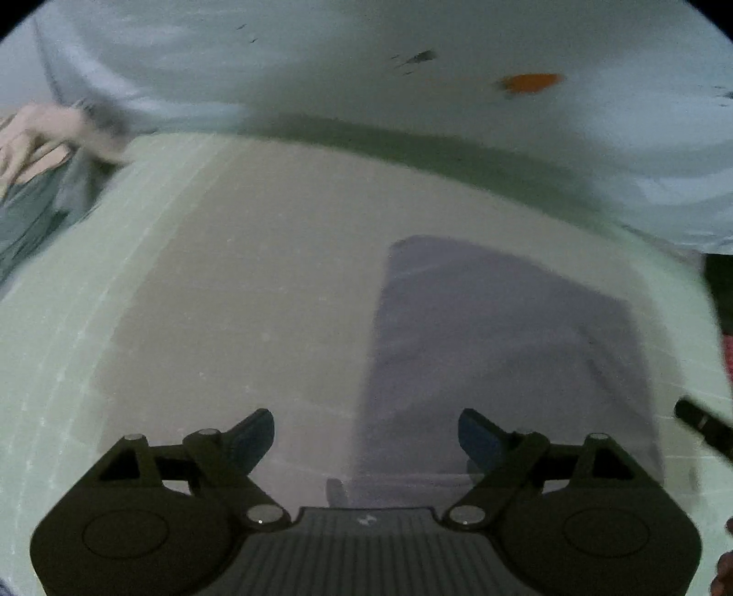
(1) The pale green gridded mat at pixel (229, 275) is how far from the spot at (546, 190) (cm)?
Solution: 43.6 centimetres
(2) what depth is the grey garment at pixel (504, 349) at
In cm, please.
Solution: 26.6 centimetres
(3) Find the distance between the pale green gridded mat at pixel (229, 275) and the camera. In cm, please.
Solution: 30.3 centimetres
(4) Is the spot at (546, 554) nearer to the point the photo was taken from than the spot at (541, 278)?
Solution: yes
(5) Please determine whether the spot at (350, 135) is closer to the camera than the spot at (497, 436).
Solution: no
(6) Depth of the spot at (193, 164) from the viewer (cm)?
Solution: 39.2 centimetres
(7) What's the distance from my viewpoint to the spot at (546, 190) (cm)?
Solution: 41.7 centimetres
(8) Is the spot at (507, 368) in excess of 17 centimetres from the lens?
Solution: yes
